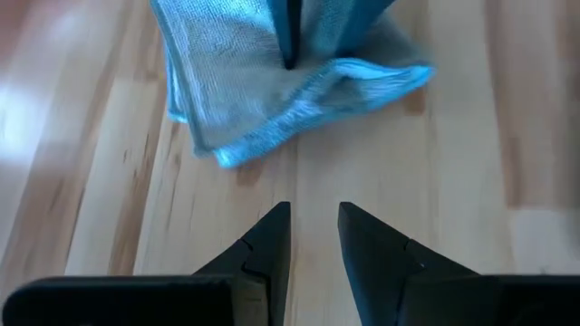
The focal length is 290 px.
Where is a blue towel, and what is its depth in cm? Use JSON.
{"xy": [246, 102], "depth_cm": 19.2}
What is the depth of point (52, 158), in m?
0.200
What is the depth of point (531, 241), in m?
0.164
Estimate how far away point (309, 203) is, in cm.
18.0
